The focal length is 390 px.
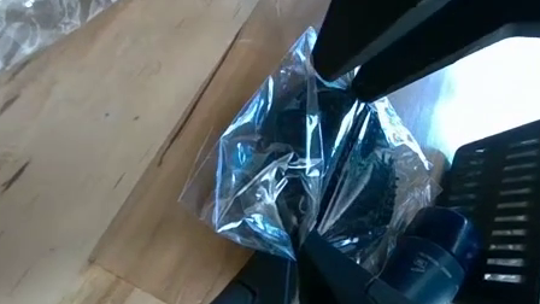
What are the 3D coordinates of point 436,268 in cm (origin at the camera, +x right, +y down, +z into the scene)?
(6.3, 4.4, 14.5)

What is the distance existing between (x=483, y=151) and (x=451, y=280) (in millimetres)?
79

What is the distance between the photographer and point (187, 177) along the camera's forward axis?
0.104 m

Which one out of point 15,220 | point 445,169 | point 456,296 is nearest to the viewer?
point 15,220

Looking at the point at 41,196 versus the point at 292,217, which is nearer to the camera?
the point at 41,196

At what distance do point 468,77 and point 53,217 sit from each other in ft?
0.784

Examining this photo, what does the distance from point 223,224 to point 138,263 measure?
24 millimetres

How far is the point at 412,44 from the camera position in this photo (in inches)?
5.29

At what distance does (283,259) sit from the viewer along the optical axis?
0.273ft

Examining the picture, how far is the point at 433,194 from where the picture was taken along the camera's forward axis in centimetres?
19.8

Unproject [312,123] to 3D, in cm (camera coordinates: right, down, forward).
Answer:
(1.3, -0.9, 12.4)

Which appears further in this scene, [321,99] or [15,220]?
[321,99]

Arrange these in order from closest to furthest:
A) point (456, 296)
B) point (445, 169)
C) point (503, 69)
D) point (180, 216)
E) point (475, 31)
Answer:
point (180, 216) → point (475, 31) → point (456, 296) → point (445, 169) → point (503, 69)

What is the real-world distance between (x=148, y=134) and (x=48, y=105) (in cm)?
2.3

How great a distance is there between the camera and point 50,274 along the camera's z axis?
7.9cm

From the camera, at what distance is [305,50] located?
0.433ft

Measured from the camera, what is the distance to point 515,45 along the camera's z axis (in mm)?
316

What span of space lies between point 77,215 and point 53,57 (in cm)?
3.5

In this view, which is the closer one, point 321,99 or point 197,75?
point 197,75

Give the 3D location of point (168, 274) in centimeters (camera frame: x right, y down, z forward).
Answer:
(-2.6, 3.1, 9.8)

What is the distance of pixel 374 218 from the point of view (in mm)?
144

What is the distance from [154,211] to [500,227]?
0.143 meters

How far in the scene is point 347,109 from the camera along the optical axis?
0.138 m
